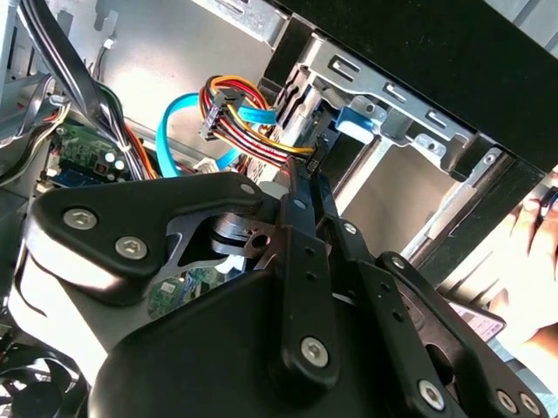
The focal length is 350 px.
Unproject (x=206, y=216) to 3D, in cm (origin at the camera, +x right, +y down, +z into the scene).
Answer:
(-2.1, 0.3, 9.9)

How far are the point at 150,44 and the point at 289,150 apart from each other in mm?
185

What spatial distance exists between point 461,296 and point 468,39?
1.263 feet

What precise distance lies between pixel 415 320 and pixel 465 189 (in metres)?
0.083

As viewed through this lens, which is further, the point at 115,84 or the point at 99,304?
the point at 115,84

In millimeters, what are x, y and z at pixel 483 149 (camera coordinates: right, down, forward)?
(88, -25, 147)

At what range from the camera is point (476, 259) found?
0.398m

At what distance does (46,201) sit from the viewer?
0.071 metres

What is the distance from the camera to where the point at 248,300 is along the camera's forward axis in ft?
0.257

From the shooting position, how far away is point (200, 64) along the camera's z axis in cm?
28.3

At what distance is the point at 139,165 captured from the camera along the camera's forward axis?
248 millimetres

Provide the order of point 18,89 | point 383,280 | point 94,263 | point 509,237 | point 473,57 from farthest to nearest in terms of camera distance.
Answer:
point 509,237 > point 18,89 > point 473,57 > point 383,280 > point 94,263

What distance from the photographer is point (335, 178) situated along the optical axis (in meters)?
0.169

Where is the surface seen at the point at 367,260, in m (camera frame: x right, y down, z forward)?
(0.028, 0.017, 0.110)

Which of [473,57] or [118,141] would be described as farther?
[118,141]

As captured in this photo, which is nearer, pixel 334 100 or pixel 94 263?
pixel 94 263

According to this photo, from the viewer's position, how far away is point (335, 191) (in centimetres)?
17.3

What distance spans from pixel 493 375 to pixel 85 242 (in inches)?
3.84

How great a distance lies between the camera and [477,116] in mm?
135

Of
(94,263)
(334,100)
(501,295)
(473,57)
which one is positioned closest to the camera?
(94,263)

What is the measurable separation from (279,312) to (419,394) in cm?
3.0

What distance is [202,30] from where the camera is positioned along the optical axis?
0.889 ft
